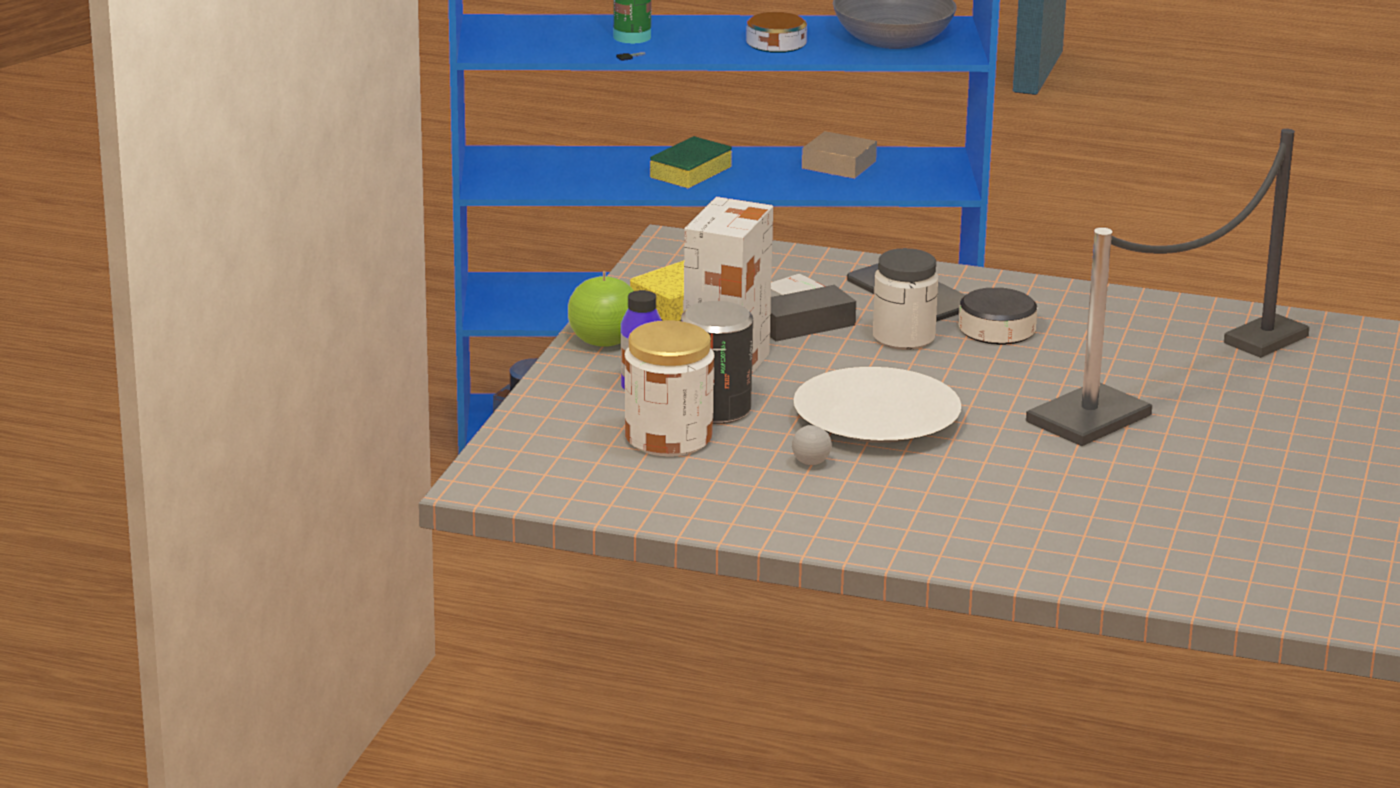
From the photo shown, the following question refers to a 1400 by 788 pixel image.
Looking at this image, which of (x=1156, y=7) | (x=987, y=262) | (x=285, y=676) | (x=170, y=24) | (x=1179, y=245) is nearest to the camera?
(x=170, y=24)

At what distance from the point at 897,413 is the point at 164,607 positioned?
2.571 ft

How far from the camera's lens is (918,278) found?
10.777ft

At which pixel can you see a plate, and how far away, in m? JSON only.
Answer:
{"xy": [877, 403], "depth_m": 3.192}

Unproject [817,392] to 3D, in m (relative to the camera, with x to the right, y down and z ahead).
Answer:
(0.123, -0.002, 3.191)

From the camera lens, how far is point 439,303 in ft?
16.464

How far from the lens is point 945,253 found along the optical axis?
5.238 metres

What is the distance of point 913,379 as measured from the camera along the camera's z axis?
3.216 metres

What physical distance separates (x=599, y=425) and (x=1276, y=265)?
76.6 cm

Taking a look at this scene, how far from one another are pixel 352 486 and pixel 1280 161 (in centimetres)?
115.2

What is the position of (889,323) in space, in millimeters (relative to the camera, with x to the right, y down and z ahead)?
(205, -76, 3309)

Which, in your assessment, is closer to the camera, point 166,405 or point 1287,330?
point 166,405

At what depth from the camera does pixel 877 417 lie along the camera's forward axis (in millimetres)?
3162

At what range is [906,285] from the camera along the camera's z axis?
3286mm

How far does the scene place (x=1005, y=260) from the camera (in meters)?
5.214

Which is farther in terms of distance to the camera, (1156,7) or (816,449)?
(1156,7)

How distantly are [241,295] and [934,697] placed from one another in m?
1.156

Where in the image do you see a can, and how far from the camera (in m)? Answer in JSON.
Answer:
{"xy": [997, 316], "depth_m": 3.323}

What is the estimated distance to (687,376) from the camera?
304.3 centimetres
